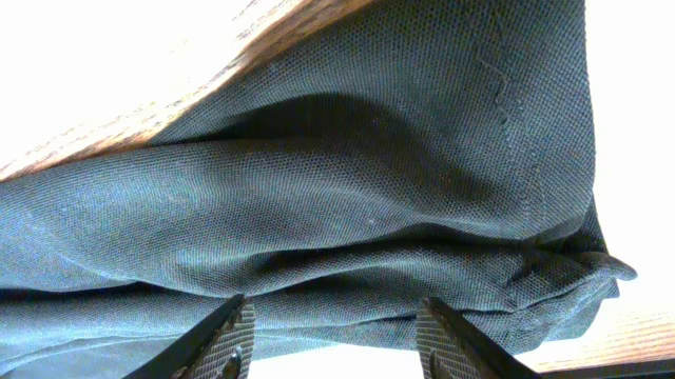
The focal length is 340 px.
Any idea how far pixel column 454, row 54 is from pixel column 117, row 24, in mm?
~87mm.
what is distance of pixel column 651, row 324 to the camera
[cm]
~17.5cm.
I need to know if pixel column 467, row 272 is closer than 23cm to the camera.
Yes.
